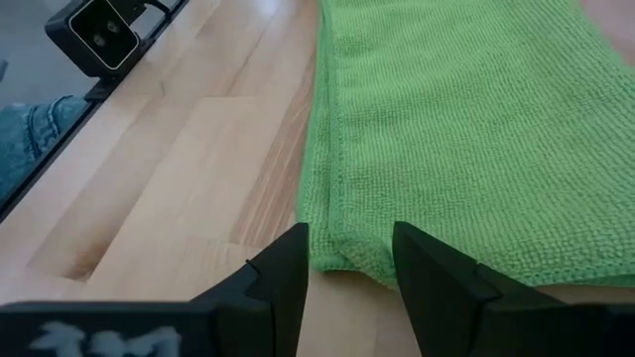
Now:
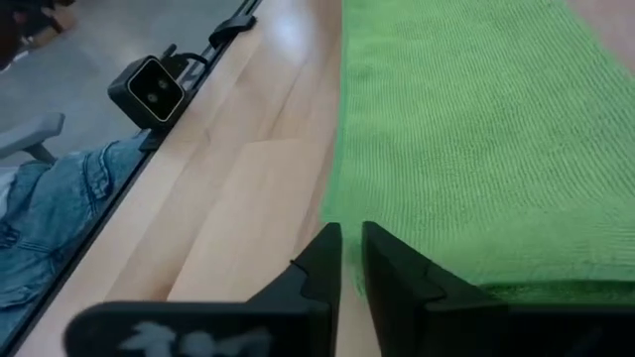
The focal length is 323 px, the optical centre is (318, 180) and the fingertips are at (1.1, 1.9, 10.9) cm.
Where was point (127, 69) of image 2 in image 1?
[69, 5]
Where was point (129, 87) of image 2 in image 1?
[70, 25]
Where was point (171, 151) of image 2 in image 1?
[120, 102]
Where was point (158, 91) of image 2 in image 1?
[106, 34]
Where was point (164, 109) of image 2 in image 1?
[114, 56]
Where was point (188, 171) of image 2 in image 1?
[136, 125]
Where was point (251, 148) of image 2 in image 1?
[208, 103]
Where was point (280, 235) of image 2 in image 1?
[229, 196]
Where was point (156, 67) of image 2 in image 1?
[105, 7]
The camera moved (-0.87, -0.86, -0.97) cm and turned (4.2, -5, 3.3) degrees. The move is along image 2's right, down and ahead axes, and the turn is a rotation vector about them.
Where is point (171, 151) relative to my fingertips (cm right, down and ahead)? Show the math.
In image 1: (120, 102)
Lens distortion: small, but the parallax is too slight for a reliable depth
Estimated depth: about 26.9 cm
Right of the camera = (x - centre x) * depth / focal length = (171 - 318) * 26.9 / 323 = -12.2 cm
Down from the camera = (y - centre y) * depth / focal length = (151 - 180) * 26.9 / 323 = -2.4 cm
From the fingertips = (right, down, depth) - fingertips = (-12.2, -2.4, 26.9) - (1.1, 1.9, 10.9) = (-13.3, -4.3, 16.0) cm
Is that point where the fingertips would close? no
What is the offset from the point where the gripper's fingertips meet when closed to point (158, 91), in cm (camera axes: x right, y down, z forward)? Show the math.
In image 1: (106, 34)
Lens distortion: small, but the parallax is too slight for a reliable depth
Estimated depth: about 27.8 cm
Right of the camera = (x - centre x) * depth / focal length = (158 - 318) * 27.8 / 323 = -13.8 cm
Down from the camera = (y - centre y) * depth / focal length = (91 - 180) * 27.8 / 323 = -7.7 cm
From the fingertips = (right, down, depth) - fingertips = (-13.8, -7.7, 27.8) - (1.1, 1.9, 10.9) = (-14.9, -9.6, 16.9) cm
Is that point where the fingertips would close? no
